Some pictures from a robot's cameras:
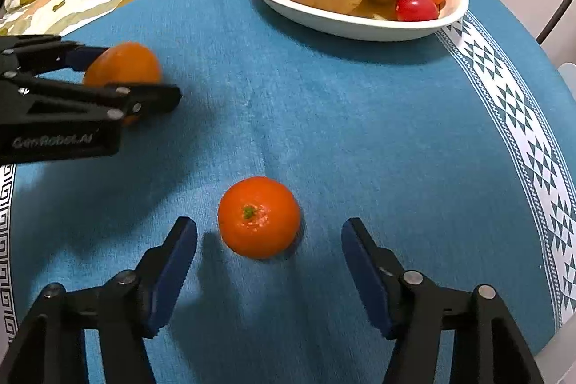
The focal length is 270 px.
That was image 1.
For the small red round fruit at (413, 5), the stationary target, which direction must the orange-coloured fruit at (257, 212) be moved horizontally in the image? Right
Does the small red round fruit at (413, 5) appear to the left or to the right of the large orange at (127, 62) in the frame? Right
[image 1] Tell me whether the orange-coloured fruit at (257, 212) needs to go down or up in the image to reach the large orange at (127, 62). Up
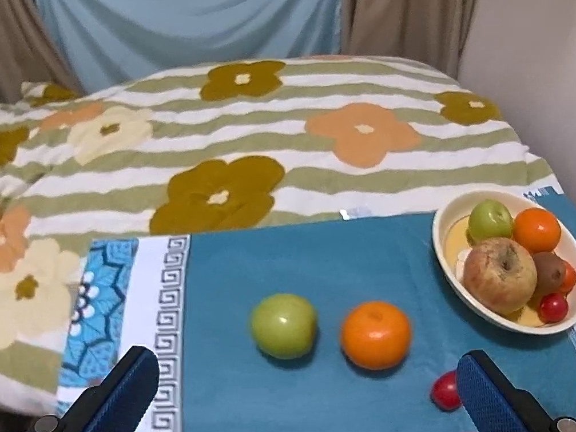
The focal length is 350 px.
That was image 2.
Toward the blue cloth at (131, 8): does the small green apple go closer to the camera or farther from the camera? Farther
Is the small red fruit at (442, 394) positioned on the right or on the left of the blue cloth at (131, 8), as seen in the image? Right
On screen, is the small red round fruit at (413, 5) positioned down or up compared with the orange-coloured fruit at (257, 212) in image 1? Up
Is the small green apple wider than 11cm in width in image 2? No
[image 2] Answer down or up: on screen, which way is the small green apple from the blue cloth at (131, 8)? Down
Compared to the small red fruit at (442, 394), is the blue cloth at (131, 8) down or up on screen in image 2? Up
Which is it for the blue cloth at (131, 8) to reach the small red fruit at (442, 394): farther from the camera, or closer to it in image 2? Closer
